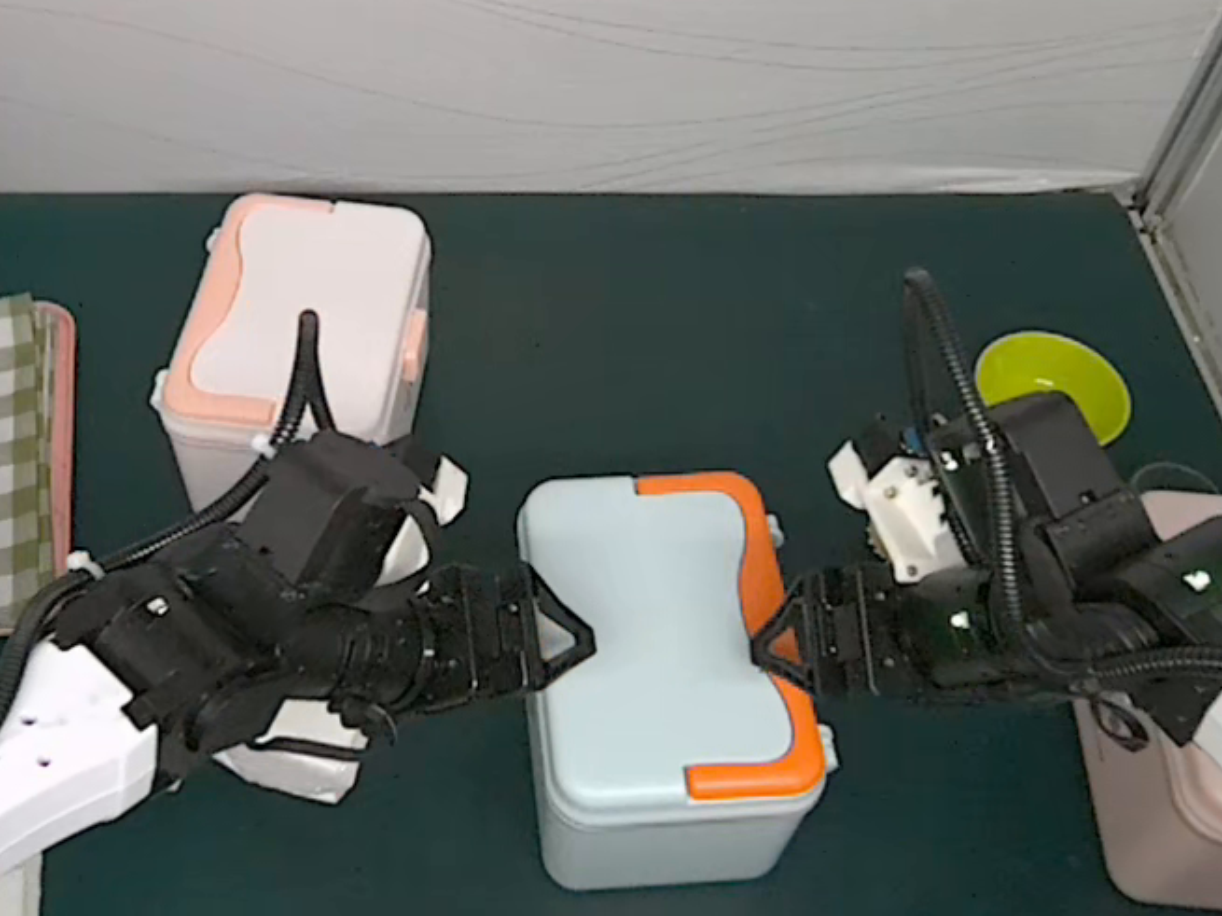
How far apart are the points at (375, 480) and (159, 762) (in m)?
0.148
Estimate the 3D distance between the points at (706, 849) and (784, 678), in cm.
17.0
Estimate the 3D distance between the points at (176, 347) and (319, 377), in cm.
25.1
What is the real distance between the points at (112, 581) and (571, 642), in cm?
25.9
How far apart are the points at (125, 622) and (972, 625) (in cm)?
38.8
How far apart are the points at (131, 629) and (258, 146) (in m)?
0.739
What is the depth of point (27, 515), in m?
1.020
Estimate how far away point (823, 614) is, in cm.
68.8
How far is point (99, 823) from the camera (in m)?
0.536
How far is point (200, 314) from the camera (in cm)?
95.1
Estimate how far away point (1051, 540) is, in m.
0.584
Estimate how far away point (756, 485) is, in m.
0.866
